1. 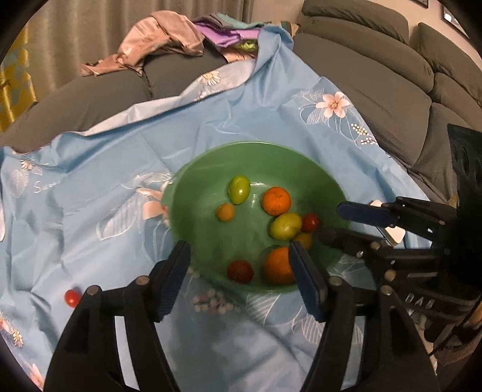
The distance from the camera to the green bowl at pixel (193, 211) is 9.4in.
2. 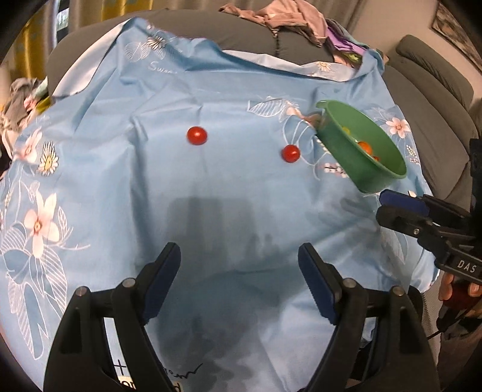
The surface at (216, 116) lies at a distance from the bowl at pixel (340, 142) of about 7.8in.
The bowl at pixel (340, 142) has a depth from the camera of 9.5in.
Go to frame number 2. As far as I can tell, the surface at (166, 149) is 9.3in from the camera.
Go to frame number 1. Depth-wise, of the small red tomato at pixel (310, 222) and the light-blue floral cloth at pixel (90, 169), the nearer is the small red tomato.
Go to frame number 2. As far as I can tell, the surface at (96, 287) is 4.8in from the camera.
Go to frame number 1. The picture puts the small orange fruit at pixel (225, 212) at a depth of 9.7in.
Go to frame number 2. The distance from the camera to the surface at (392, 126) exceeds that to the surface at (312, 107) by 4.7in.
